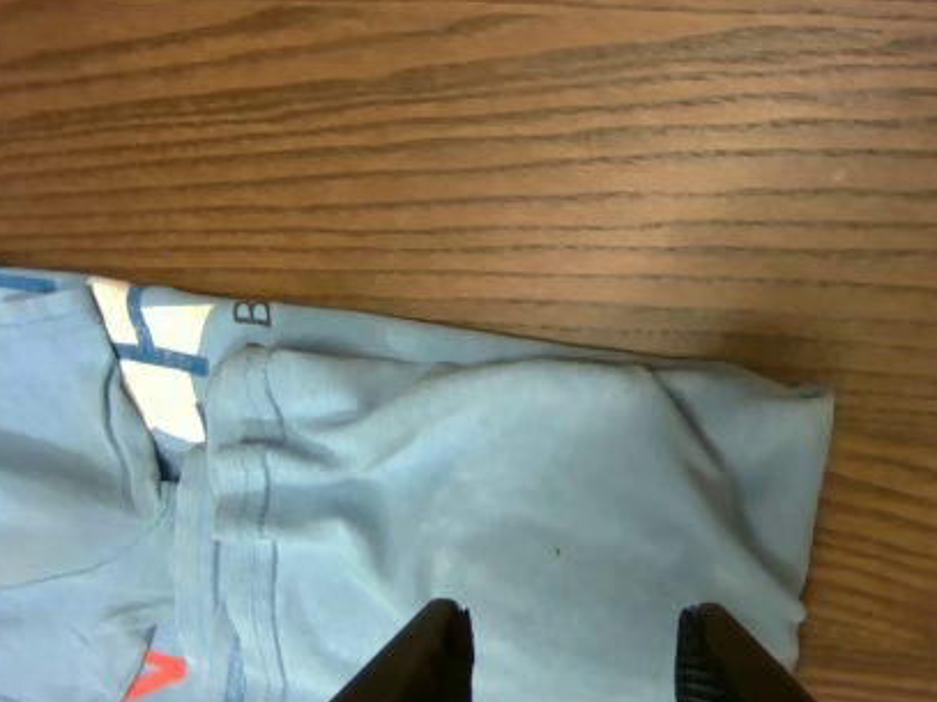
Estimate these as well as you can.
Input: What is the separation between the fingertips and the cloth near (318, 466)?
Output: 190 millimeters
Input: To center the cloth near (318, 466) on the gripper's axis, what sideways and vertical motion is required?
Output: left by 90 millimeters, down by 70 millimeters
